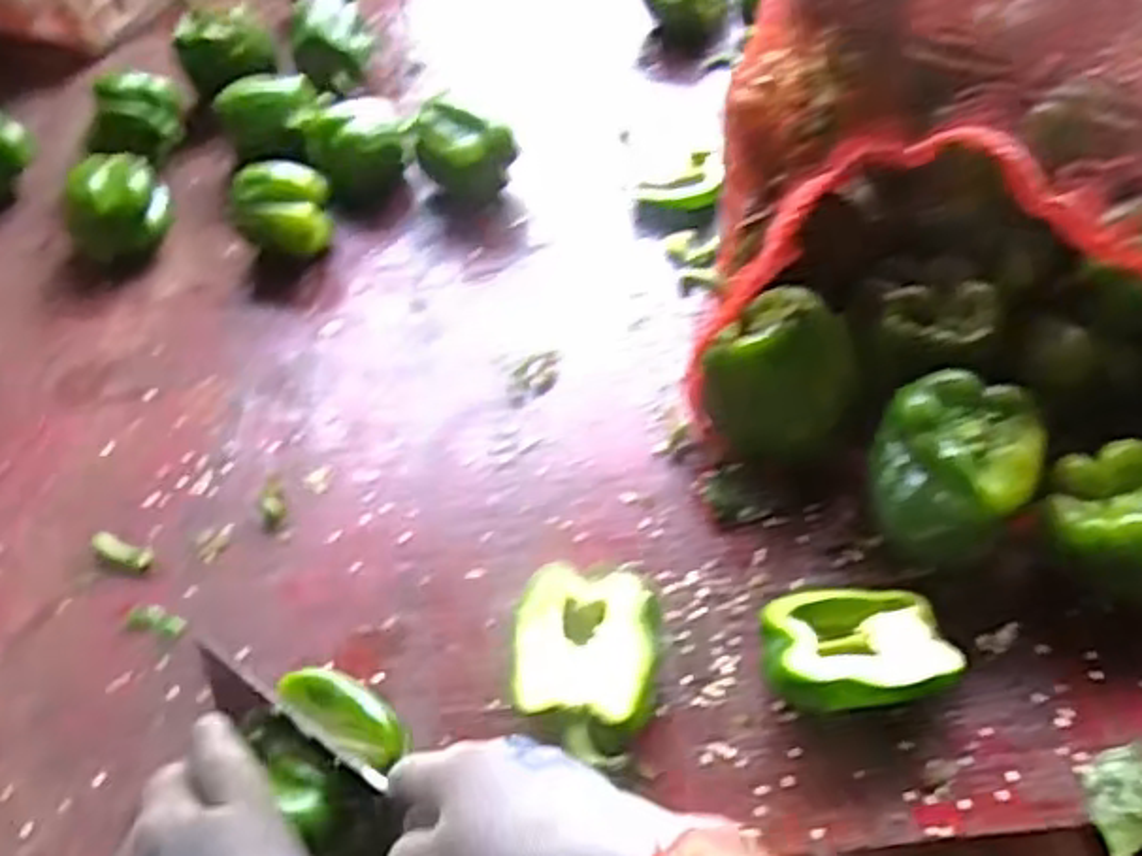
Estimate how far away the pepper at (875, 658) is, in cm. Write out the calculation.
Opposite edges: (762, 664), (963, 652)
Actual size ≈ 10.3 cm
Size in pixels = √((963 - 762)² + (664 - 652)²) = 201 px
Focal length ≈ 1070 px
Depth = focal length · actual size / size in pixels = 1070 · 10.3 / 201 = 54.8 cm
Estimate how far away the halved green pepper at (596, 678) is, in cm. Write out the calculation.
Opposite edges: (609, 572), (609, 770)
Actual size ≈ 10.2 cm
Size in pixels = 770 - 572 = 198 px
Depth = focal length · actual size / size in pixels = 1070 · 10.2 / 198 = 55.1 cm
